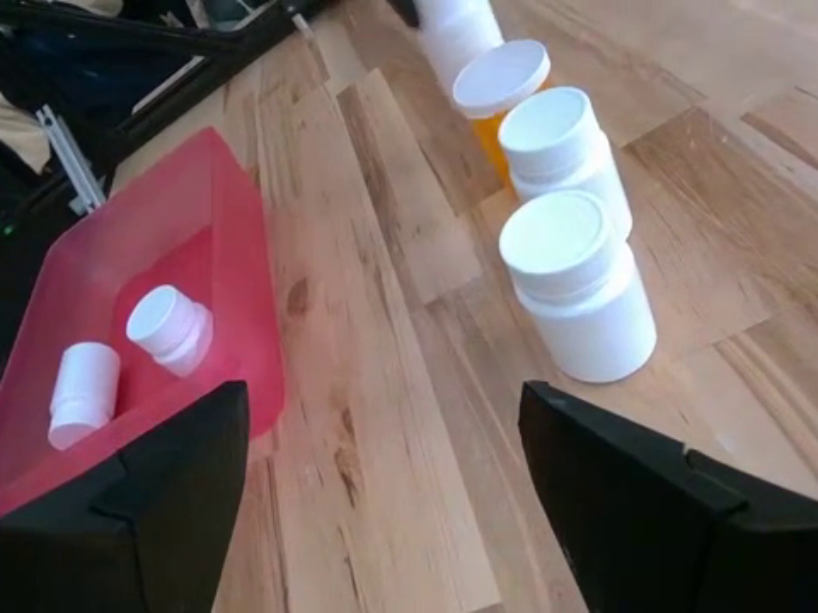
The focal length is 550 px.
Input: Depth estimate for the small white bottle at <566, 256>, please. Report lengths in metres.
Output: The depth is 0.172 metres.
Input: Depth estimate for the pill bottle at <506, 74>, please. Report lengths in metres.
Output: The depth is 0.253 metres.
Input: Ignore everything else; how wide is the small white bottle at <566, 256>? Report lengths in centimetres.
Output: I'd estimate 3.7 centimetres.
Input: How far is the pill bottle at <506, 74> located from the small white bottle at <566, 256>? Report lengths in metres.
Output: Around 0.122 metres, point to point.
